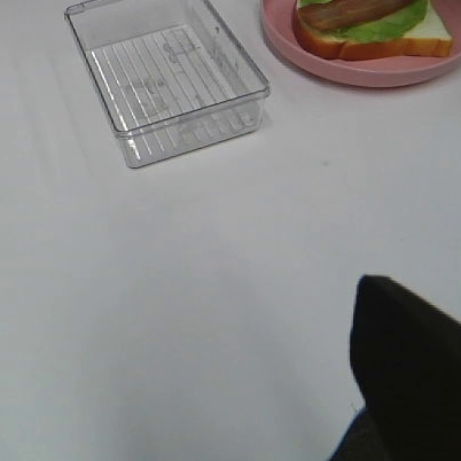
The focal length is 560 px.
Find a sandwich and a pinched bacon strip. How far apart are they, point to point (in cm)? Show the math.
Sandwich: pixel (349, 16), depth ~ 53.4 cm
Pinched bacon strip: pixel (368, 5), depth ~ 54.2 cm
Difference across the image ~ 2.4 cm
Depth difference = 54.2 - 53.4 = 0.8 cm
Straight-line distance = sqrt(difference across the image**2 + depth difference**2) = sqrt(2.4**2 + 0.8**2) = 2.5 cm
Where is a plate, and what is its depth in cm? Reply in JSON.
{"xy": [458, 0], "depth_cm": 55.7}
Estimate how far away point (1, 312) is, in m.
0.395
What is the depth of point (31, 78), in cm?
55.8
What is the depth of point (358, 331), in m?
0.118
